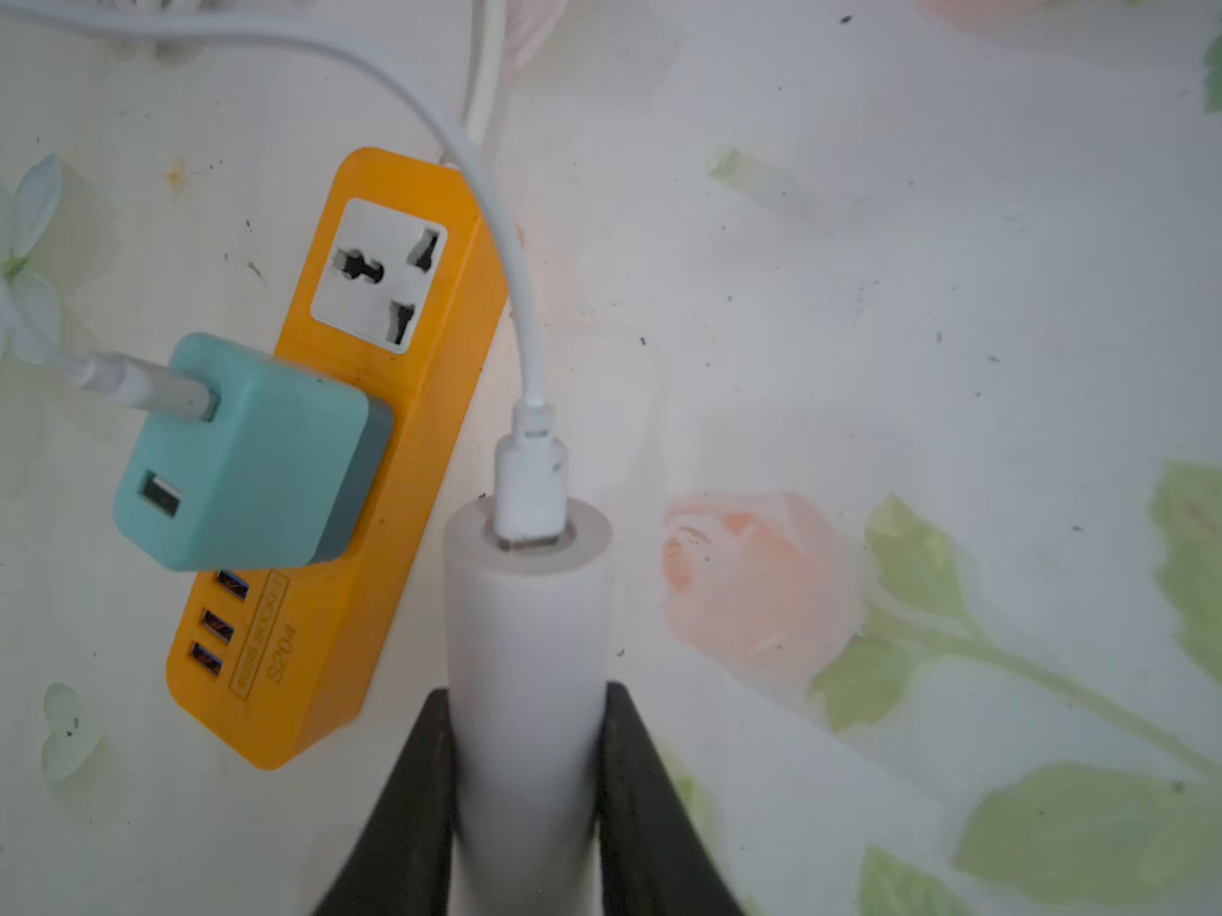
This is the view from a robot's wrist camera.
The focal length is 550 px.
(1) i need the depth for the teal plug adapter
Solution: 109 mm.
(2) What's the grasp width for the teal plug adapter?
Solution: 49 mm.
